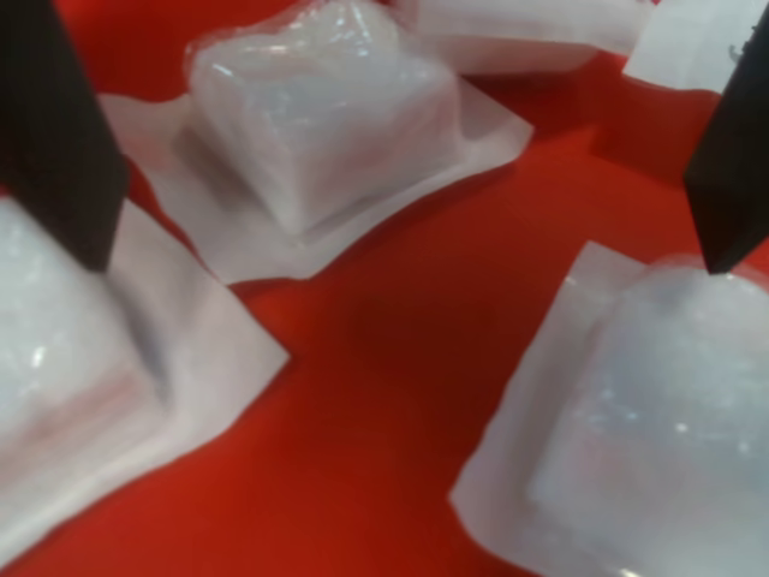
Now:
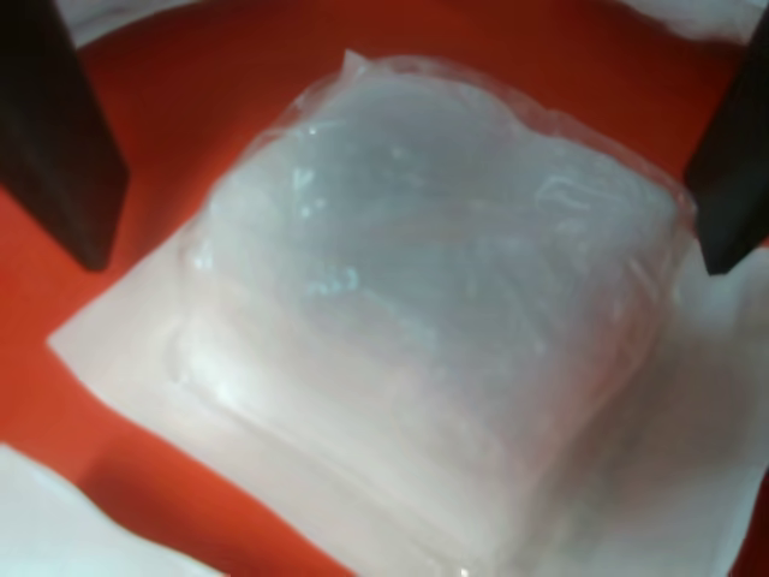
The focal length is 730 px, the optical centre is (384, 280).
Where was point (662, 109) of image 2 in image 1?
out of view
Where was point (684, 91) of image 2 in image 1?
out of view
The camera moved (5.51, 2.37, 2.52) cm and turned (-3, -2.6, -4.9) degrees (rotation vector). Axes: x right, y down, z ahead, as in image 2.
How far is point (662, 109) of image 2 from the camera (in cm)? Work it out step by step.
Same point in image 1: out of view, so can't triangulate
Estimated depth ≈ 13.1 cm
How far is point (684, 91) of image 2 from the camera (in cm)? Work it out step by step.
Same point in image 1: out of view, so can't triangulate
Estimated depth ≈ 13.4 cm
